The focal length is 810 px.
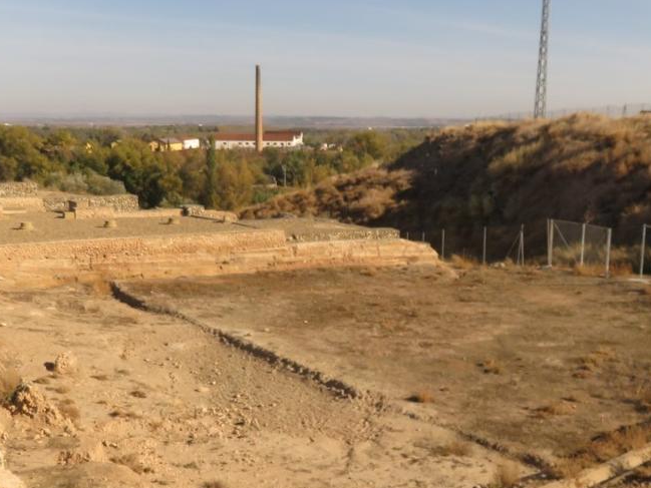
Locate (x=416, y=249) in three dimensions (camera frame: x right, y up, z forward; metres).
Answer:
(2.33, -0.12, 20.53)

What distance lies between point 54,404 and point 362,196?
32021 mm

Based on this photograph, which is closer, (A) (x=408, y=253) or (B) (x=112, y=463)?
(B) (x=112, y=463)

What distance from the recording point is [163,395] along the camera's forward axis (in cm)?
984

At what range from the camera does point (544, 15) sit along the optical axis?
3986 centimetres

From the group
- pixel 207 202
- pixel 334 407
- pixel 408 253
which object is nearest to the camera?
pixel 334 407

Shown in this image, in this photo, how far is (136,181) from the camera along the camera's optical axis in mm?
43725

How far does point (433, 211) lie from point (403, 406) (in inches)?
1110

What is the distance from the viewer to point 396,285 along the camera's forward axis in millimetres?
17717

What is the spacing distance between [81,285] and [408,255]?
26.6 feet

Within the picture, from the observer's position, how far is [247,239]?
1834cm

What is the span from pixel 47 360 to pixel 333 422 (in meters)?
3.96

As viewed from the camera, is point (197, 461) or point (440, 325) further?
point (440, 325)

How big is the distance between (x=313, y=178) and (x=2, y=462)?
49352mm

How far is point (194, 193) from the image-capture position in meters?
43.3

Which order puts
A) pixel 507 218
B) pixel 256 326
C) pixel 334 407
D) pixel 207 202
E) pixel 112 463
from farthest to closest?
pixel 207 202
pixel 507 218
pixel 256 326
pixel 334 407
pixel 112 463

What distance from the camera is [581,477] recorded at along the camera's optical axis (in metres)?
7.14

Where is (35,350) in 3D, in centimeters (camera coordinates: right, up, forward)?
(-386, -141, 1089)

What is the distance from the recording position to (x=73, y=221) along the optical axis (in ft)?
64.4

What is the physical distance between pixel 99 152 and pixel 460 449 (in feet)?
142

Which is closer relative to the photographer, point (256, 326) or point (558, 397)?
point (558, 397)

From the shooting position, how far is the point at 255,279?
17.7 m

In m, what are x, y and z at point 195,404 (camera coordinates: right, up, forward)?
(-1.53, -1.88, 9.59)
